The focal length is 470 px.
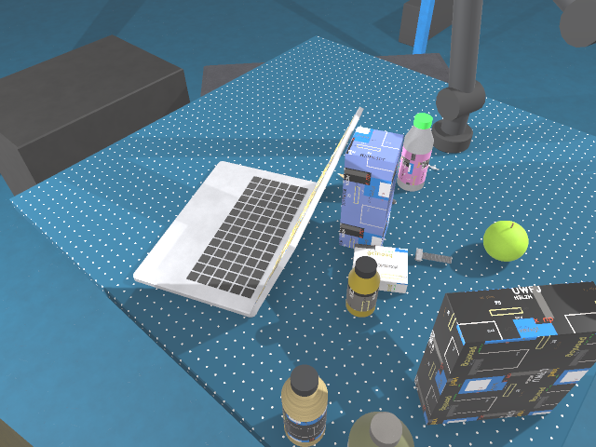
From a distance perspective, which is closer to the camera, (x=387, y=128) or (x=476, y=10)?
(x=476, y=10)

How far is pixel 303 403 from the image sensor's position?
19.76 inches

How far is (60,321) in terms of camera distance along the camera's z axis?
5.248ft

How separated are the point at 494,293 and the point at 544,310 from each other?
48 millimetres

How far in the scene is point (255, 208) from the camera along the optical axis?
0.847m

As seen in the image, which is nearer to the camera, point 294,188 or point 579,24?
point 579,24

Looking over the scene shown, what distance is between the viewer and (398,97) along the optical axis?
3.687 ft

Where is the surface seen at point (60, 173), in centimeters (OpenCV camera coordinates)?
(-47.7, -10.0, 94.3)

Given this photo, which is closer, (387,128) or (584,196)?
(584,196)

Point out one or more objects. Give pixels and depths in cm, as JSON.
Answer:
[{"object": "box", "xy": [386, 265], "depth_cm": 73.4}, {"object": "bottle", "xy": [416, 154], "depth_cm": 82.9}]

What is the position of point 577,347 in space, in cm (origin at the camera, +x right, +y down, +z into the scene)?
(28.1, 12.5, 47.2)

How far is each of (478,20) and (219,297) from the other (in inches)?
25.43

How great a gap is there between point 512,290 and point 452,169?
1.605 feet

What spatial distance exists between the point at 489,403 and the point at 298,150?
60.7 cm

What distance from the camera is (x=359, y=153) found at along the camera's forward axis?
0.658m

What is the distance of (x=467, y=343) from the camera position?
446 mm

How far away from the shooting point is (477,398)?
540 millimetres

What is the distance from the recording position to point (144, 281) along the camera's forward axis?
74.0 cm
